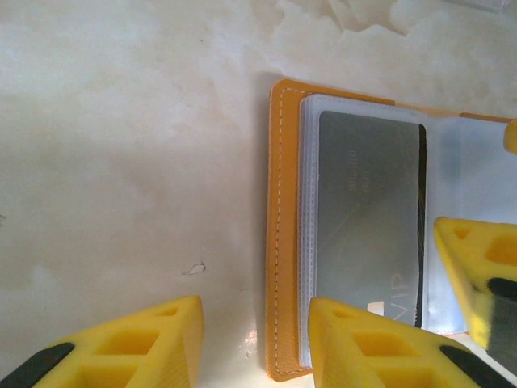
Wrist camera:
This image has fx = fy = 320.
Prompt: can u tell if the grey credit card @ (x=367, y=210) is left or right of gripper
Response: right

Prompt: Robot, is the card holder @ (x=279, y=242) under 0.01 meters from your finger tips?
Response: no

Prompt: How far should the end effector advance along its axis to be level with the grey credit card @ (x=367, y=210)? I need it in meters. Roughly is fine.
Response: 0.03 meters

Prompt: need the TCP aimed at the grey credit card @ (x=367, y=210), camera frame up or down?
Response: up

